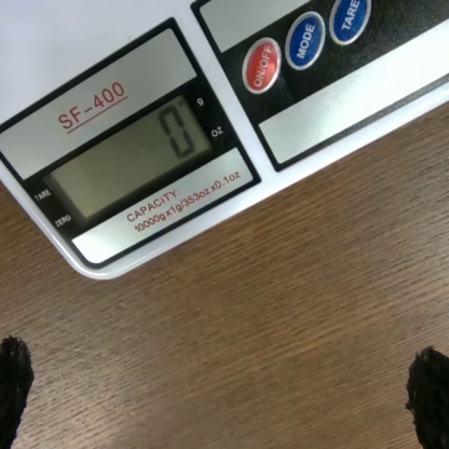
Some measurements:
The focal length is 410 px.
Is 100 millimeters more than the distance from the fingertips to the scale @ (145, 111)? Yes.
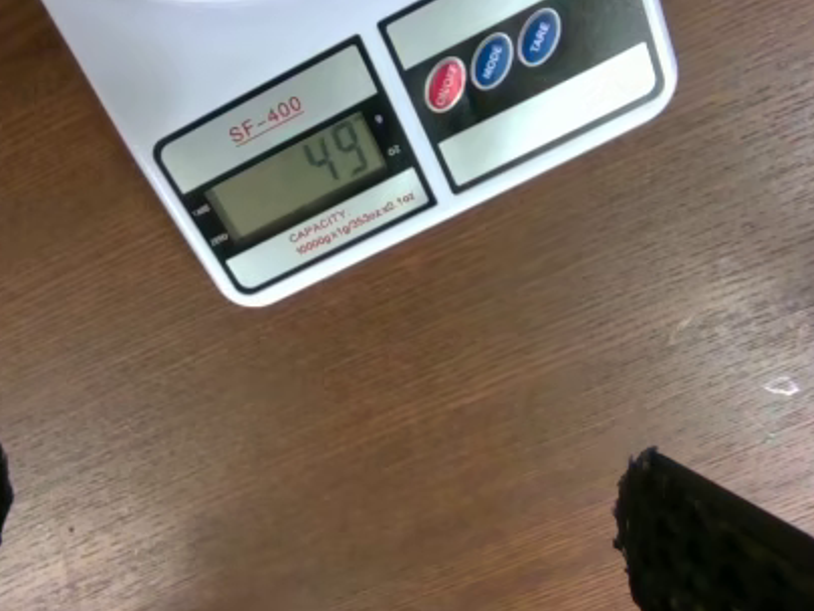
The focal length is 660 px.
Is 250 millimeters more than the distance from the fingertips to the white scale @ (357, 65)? Yes.
